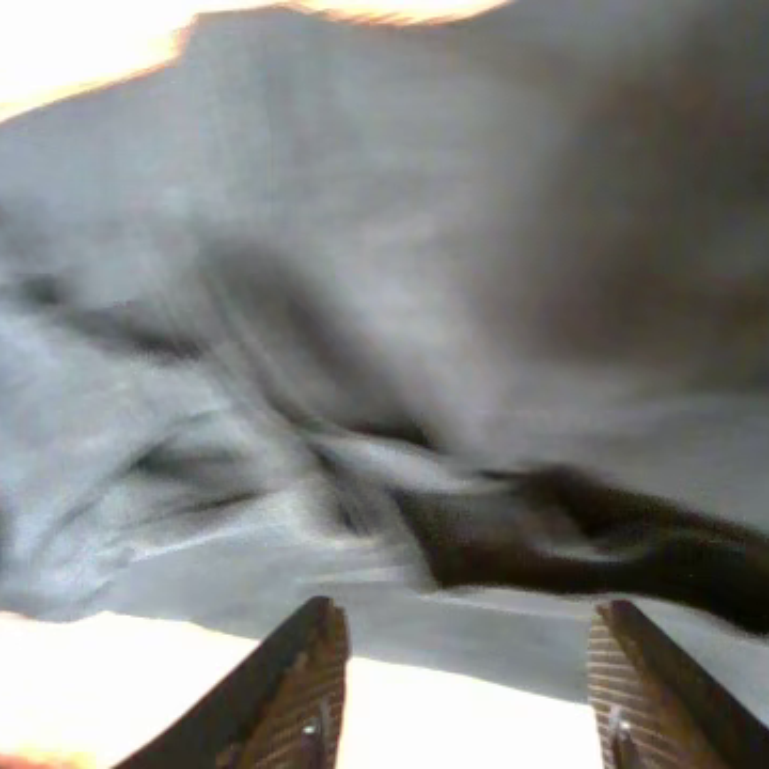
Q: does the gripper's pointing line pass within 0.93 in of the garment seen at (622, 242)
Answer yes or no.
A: No
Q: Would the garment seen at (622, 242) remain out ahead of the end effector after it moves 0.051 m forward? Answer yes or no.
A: Yes
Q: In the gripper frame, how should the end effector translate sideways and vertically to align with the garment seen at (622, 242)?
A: Right by 1.2 in, up by 1.5 in
